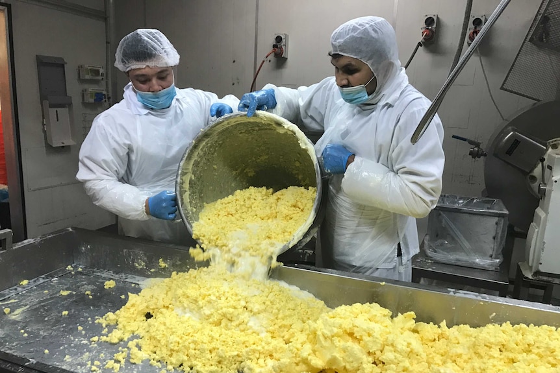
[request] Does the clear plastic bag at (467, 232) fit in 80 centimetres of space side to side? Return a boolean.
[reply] True
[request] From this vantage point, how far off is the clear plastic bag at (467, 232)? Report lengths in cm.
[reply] 220.1 centimetres
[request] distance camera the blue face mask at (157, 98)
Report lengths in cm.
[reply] 180.9 centimetres
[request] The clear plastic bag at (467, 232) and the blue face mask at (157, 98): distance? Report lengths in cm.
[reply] 138.5 centimetres
